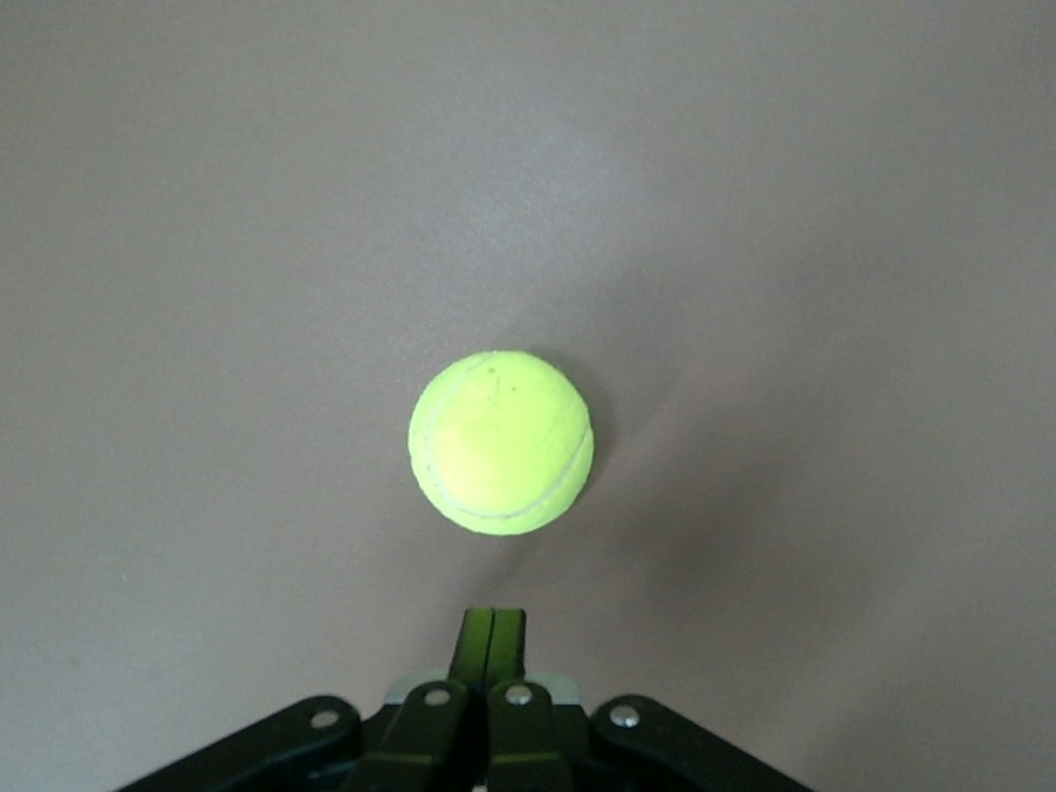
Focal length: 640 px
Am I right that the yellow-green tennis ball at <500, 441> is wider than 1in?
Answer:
Yes
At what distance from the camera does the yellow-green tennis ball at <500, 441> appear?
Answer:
0.22m
